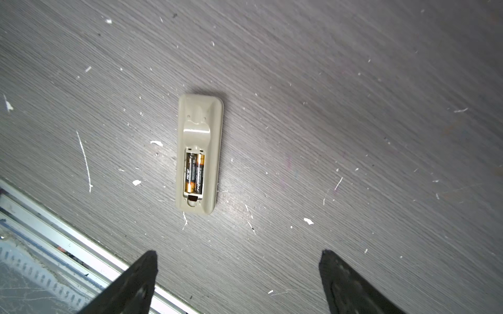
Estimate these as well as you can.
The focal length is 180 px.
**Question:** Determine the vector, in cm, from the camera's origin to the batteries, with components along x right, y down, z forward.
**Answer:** (-5.3, 1.7, 20.6)

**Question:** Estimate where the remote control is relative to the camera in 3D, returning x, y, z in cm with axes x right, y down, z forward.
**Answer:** (-4.3, -3.7, 18.9)

